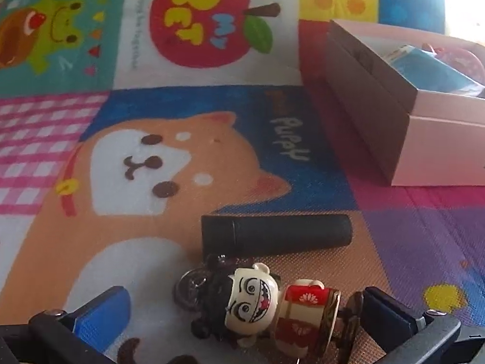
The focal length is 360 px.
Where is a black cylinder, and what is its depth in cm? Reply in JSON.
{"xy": [237, 237], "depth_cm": 16.5}
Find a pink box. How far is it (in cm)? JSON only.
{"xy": [424, 137], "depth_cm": 19.6}
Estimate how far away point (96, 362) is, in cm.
7.2
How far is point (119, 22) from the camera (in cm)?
35.0
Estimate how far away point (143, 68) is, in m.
0.355
